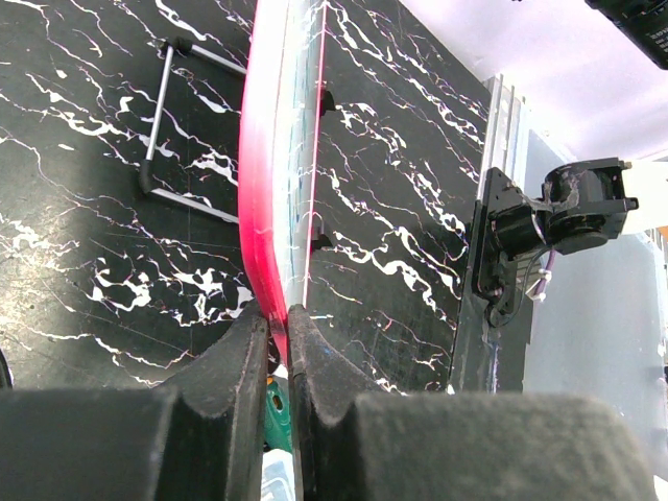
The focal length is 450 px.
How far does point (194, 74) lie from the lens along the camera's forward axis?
0.383 meters

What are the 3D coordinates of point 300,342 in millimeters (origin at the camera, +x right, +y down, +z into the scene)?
(-8, 21, 101)

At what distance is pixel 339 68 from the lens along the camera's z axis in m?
0.507

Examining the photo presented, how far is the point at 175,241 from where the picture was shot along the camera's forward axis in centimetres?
33.3

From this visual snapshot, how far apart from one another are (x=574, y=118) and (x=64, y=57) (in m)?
0.771

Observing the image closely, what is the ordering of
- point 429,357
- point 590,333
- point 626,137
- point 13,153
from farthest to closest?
1. point 626,137
2. point 590,333
3. point 429,357
4. point 13,153

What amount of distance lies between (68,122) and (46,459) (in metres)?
0.342

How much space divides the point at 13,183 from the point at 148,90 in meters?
0.132

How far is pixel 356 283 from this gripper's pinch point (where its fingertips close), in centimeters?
29.1

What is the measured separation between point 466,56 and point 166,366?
629 mm

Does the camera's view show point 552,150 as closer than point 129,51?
No

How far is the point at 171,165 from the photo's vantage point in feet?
1.137

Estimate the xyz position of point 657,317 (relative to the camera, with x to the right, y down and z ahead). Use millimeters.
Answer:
(575, 121, 868)

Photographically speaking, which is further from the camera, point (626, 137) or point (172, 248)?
point (626, 137)

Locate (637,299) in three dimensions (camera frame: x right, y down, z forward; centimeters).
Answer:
(52.3, 8.5, 83.9)

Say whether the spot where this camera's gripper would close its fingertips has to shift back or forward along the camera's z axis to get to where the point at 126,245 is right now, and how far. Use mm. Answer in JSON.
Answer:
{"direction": "forward", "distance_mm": 160}

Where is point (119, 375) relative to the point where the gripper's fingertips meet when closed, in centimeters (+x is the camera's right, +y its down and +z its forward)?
(-12.2, 6.3, 13.4)

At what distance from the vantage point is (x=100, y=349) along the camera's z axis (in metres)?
0.279

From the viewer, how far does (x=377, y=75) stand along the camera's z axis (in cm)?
54.8

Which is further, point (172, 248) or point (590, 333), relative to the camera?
point (590, 333)

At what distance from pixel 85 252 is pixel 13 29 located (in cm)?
17.0

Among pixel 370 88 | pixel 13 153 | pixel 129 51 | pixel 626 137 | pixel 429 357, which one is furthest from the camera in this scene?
pixel 626 137

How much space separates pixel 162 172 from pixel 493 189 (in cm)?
43.1

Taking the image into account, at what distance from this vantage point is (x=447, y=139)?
60.4 centimetres

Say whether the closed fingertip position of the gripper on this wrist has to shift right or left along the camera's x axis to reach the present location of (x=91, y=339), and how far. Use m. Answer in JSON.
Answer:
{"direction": "left", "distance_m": 0.139}

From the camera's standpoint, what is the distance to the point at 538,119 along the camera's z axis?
0.793 meters

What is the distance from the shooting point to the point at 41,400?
3.0 cm
